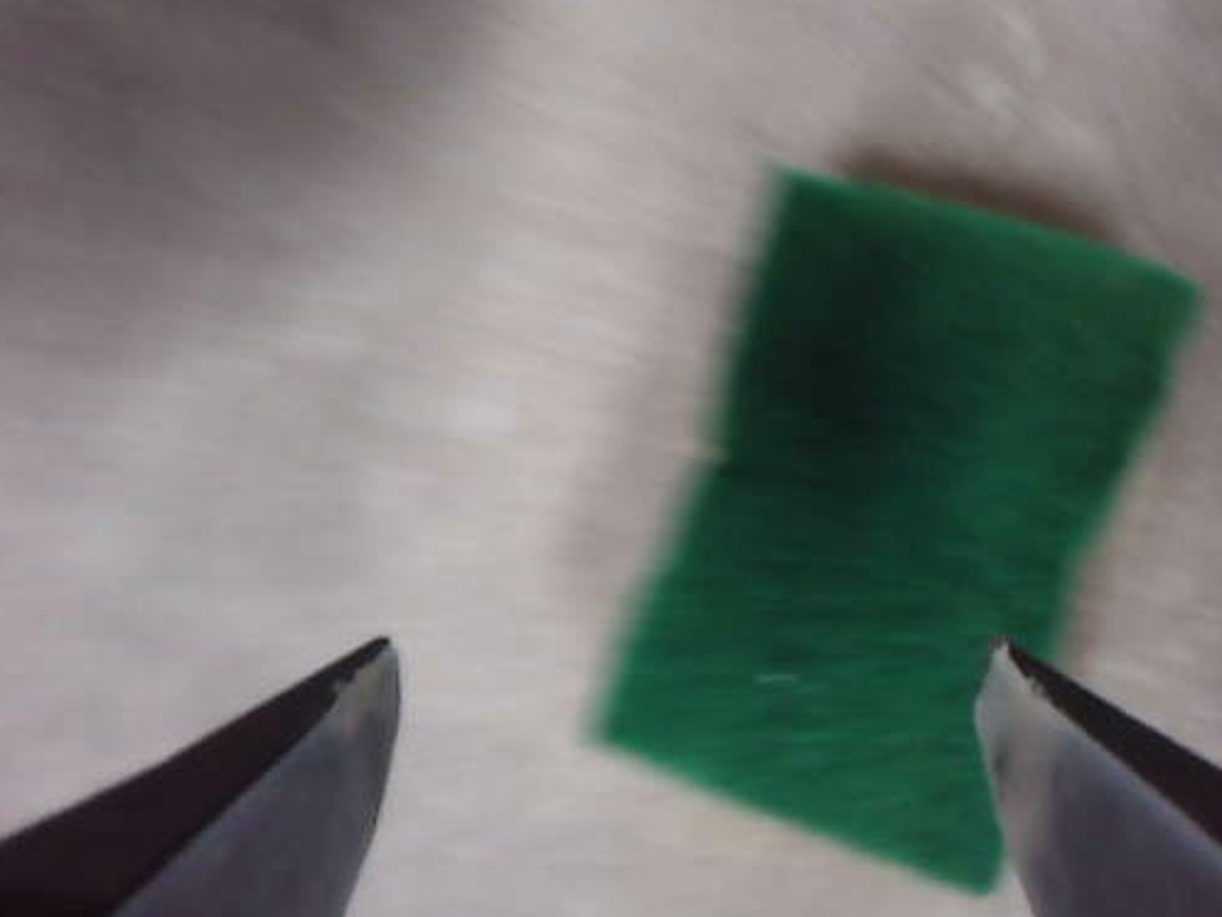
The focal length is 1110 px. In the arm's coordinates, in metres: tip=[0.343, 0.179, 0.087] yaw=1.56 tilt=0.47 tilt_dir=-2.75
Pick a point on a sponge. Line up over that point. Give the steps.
Sponge: at (950, 372)
Where the gripper would land: (747, 629)
Gap right in the image: about 0.033 m
Gap up in the image: about 0.041 m
Image right, in the arm's axes = (cos(yaw), sin(yaw)) = (cos(1.56), sin(1.56)) = (0.011, 1.000)
Image up, in the arm's axes = (-sin(yaw), cos(yaw)) = (-1.000, 0.011)
Move = gap right * image right + gap up * image up = 0.033 * (0.011, 1.000) + 0.041 * (-1.000, 0.011) = (-0.041, 0.033) m
Goal = tip + move = (0.343, 0.179) + (-0.041, 0.033) = (0.302, 0.212) m
Distance to move = sqrt((-0.041)^2 + 0.033^2) = 0.053 m
Lined up before the move (within 0.02 m)? 0.053 >= 0.02, so no
